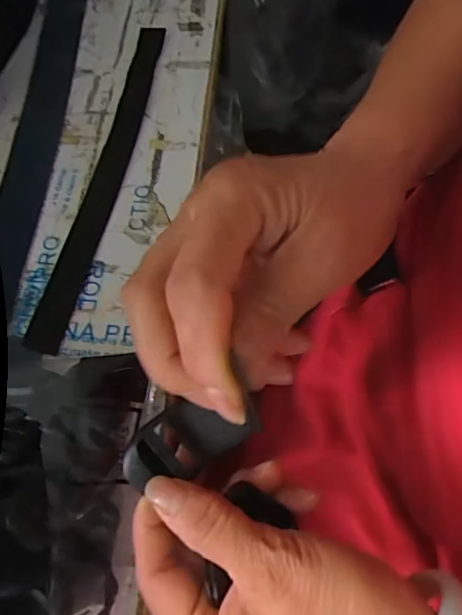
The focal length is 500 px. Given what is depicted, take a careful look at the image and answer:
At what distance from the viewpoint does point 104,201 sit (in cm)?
38.5

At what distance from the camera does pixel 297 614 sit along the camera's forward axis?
183 millimetres

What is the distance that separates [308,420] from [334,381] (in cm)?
3.3

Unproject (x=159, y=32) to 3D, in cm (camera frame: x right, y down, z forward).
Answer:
(-6.5, -25.0, 45.5)

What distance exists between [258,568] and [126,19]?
0.480 m

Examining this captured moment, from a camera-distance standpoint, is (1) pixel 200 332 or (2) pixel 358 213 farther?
(2) pixel 358 213

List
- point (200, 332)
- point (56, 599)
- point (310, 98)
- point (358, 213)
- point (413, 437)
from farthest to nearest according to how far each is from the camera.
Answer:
point (310, 98), point (413, 437), point (56, 599), point (358, 213), point (200, 332)

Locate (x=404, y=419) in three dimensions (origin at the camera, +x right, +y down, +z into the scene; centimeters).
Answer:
(9.3, 6.0, 27.2)

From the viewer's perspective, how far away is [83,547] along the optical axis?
25.6 centimetres

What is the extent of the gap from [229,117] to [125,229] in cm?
42.8

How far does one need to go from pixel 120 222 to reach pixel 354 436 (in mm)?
224

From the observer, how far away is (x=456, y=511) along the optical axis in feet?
0.814

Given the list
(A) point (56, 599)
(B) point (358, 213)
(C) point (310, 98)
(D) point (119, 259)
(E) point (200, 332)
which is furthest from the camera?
(C) point (310, 98)

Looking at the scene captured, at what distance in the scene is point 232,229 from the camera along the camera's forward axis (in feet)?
0.531

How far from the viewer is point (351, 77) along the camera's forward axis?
86.4 cm

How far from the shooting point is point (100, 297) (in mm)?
352

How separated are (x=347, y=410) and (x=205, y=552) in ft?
0.524

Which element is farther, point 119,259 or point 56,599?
point 119,259

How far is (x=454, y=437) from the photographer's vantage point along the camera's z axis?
24.9 centimetres

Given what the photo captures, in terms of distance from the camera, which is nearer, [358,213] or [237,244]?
[237,244]

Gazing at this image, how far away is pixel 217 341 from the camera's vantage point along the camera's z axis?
0.154m

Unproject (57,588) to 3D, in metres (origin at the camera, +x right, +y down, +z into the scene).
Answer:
(-0.083, 0.135, 0.242)

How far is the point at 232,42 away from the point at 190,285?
0.759m
